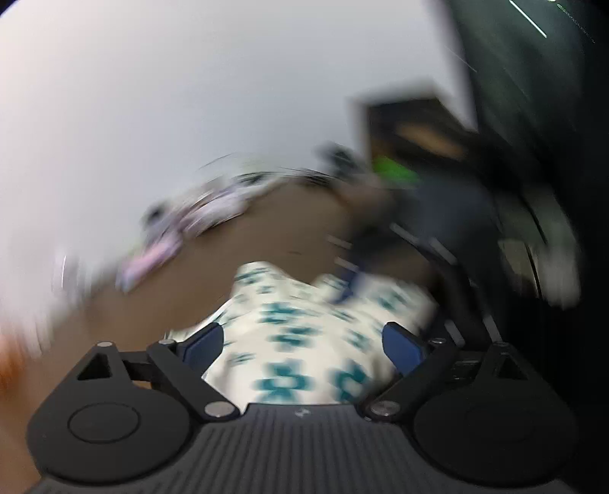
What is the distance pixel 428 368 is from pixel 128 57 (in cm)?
102.9

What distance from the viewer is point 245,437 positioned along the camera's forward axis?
0.166 ft

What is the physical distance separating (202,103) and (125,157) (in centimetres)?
32.0

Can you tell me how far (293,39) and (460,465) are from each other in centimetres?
138.1

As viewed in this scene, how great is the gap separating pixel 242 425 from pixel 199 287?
0.40m

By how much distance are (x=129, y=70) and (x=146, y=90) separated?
99 millimetres

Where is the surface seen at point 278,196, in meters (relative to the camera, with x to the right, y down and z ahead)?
(-0.063, -0.154, 0.725)

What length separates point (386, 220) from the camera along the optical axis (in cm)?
25.7

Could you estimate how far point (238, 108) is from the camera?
923mm

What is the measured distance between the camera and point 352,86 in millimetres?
1275

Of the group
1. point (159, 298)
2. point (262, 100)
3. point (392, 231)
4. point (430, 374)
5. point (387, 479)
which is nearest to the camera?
point (387, 479)

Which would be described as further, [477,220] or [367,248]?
[367,248]

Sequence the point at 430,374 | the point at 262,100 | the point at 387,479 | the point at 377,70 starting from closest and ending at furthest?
1. the point at 387,479
2. the point at 430,374
3. the point at 262,100
4. the point at 377,70

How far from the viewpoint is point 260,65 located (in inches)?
36.67

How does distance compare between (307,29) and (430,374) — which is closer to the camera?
(430,374)

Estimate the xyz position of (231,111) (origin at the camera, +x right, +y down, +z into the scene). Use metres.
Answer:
(-0.254, -0.520, 0.910)

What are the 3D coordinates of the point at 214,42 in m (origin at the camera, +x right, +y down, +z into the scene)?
(-0.319, -0.772, 0.778)

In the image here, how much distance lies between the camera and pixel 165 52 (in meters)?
0.68

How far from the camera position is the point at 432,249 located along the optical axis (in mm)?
215

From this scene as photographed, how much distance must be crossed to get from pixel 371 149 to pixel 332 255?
82.9cm

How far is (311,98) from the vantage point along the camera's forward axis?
113.5 cm

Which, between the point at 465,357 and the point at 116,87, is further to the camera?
the point at 116,87

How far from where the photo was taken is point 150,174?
2.531 feet
